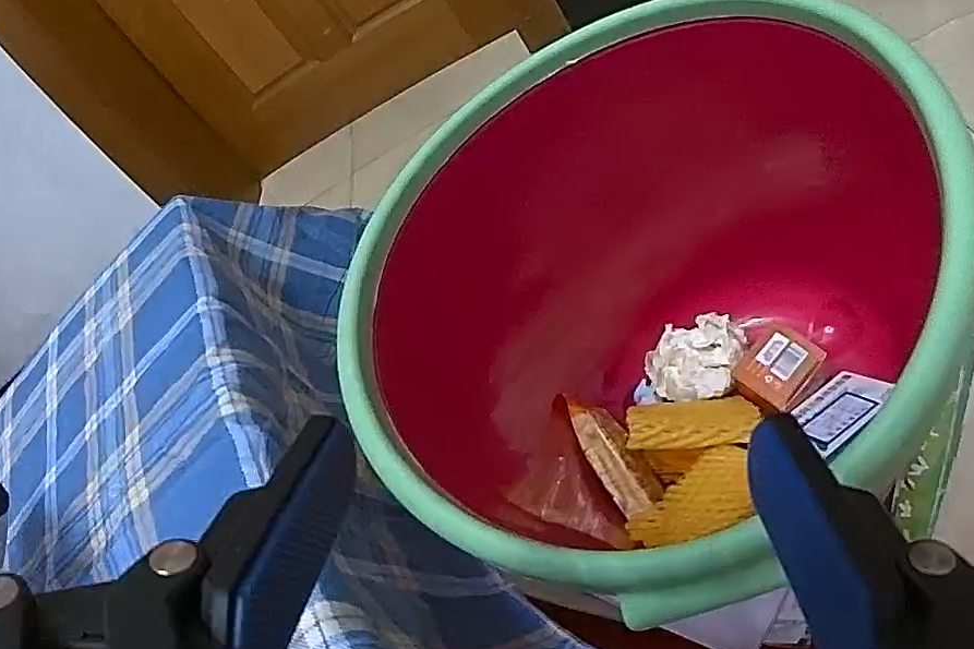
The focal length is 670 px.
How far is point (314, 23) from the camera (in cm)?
139.5
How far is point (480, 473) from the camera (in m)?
0.274
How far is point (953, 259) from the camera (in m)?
0.162
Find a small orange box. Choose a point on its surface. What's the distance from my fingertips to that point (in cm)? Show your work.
Where the fingertips would meet: pixel (552, 436), depth ≈ 12.9 cm
Small orange box: pixel (779, 367), depth ≈ 37.3 cm
Ahead = object depth - fingertip depth = 37.3 - 12.9 = 24.4 cm
Right of the fingertips ≈ 13.5 cm
Down from the fingertips ≈ 3.1 cm
Distance = √(ahead² + right² + down²) = √(24.4² + 13.5² + 3.1²) = 28.1 cm
